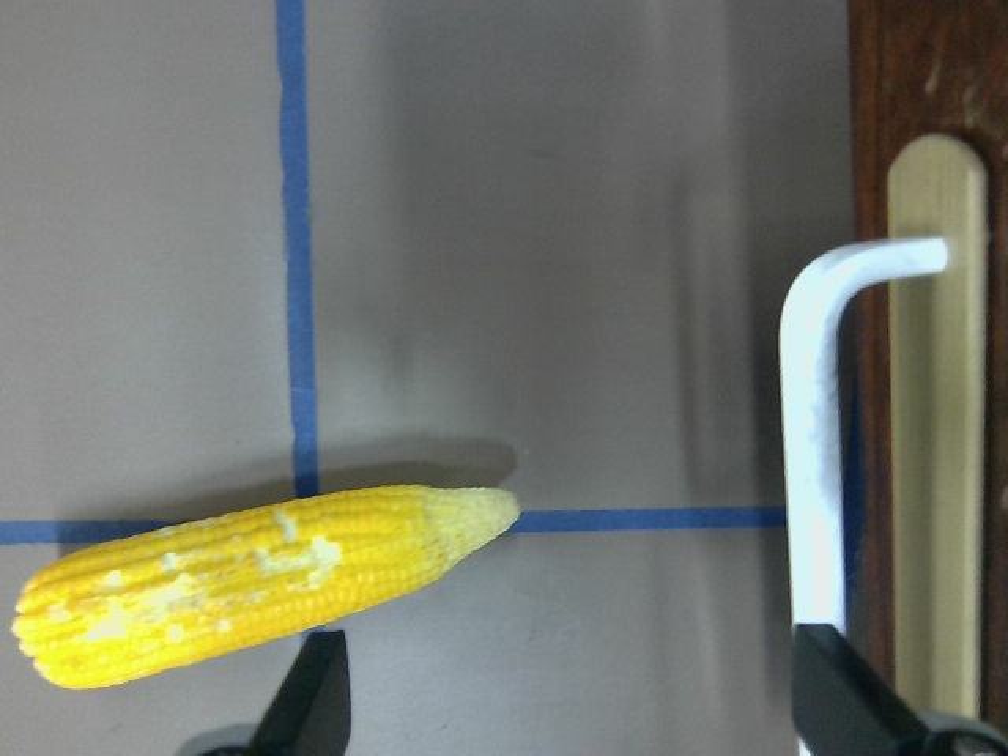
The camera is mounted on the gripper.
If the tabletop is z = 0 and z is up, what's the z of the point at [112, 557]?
0.035m
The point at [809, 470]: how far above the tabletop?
0.151m
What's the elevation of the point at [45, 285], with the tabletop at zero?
0.000m
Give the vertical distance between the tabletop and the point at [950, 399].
0.149m
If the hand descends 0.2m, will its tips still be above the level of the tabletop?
No
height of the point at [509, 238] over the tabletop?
0.000m
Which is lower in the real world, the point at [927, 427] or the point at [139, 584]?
The point at [139, 584]
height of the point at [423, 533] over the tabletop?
0.038m
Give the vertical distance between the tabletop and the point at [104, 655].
0.047m
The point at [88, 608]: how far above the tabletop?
0.045m
